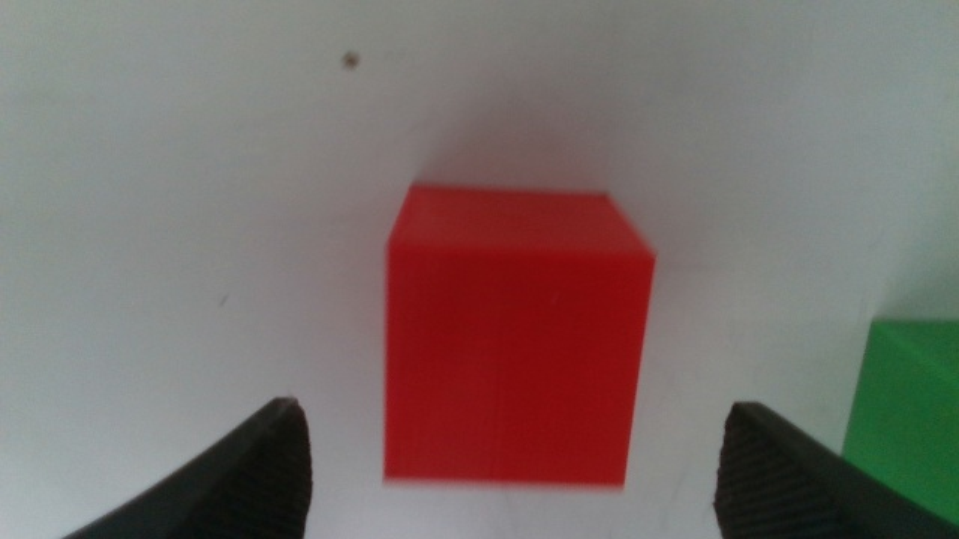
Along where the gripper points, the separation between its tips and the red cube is 2.0 cm.
